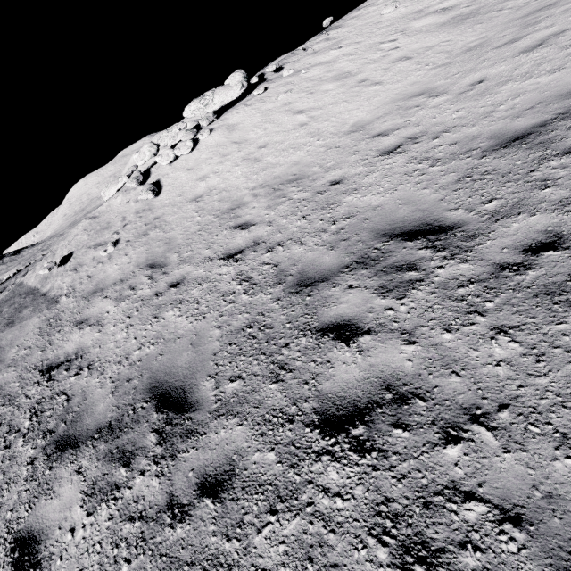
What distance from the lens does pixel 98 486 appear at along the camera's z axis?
10.5 ft

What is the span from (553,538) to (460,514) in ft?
1.48

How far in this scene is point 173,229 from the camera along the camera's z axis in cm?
806

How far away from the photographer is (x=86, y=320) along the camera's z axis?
6305 millimetres

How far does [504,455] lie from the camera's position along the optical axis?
6.48ft

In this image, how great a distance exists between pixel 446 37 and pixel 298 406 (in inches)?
487

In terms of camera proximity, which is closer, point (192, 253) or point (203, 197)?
point (192, 253)

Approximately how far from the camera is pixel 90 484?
10.8 feet

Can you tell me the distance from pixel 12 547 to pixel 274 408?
3.28m

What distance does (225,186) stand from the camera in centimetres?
880

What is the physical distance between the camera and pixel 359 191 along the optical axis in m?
5.72

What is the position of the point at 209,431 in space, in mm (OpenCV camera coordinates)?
(-837, 1601, 3133)

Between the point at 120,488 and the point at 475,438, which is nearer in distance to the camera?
the point at 475,438

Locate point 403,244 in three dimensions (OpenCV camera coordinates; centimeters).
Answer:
(169, -59, 408)

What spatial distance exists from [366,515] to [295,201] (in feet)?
18.9

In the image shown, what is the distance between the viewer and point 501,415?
215 cm

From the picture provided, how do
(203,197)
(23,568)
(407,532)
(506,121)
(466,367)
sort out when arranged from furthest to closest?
(203,197), (506,121), (23,568), (466,367), (407,532)

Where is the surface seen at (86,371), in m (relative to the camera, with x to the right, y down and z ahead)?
(-3.52, 1.53, 5.07)

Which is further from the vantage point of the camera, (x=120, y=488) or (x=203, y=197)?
(x=203, y=197)

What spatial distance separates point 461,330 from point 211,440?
9.13 ft

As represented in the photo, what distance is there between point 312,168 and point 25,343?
7984 millimetres

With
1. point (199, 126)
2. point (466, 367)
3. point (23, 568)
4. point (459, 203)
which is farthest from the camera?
point (199, 126)

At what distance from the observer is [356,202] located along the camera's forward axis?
5488mm
